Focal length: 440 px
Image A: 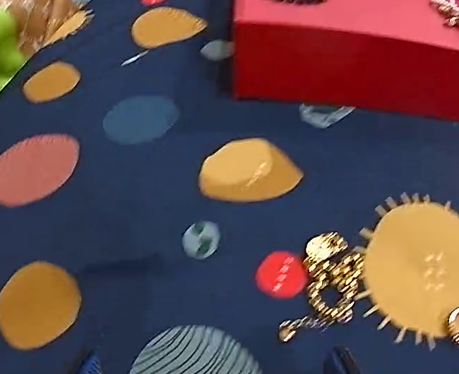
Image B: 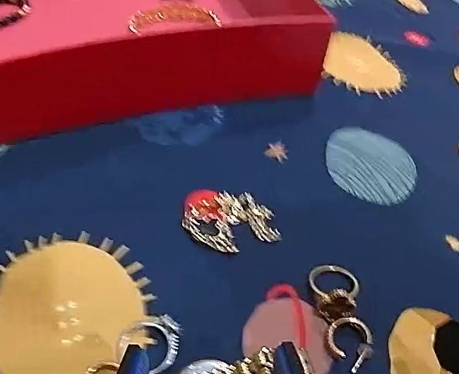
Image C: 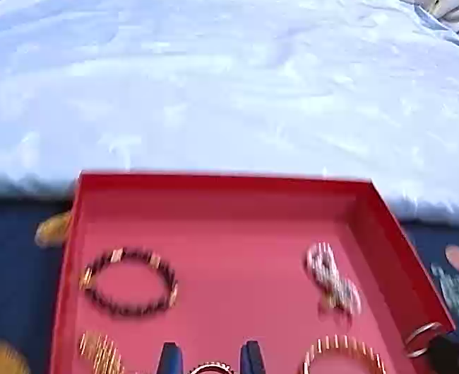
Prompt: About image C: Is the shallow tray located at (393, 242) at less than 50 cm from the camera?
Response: yes

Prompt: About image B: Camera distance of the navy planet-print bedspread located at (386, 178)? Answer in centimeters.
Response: approx. 20.8 cm

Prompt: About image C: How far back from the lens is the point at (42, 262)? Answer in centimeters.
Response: approx. 29.6 cm

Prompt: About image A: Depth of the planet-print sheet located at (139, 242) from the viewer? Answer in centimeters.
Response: approx. 17.4 cm

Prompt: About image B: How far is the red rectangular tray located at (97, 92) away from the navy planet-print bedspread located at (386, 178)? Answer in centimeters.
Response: approx. 14.7 cm

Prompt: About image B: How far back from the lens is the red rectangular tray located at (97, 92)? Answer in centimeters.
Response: approx. 19.7 cm

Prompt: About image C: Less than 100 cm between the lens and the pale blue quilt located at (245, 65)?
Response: yes

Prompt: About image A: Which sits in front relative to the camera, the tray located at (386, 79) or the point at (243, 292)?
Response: the point at (243, 292)

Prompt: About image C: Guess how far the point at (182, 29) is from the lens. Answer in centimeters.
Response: approx. 64.2 cm

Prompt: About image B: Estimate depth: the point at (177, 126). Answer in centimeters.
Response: approx. 21.3 cm

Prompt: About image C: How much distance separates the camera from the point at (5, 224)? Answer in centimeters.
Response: approx. 32.0 cm

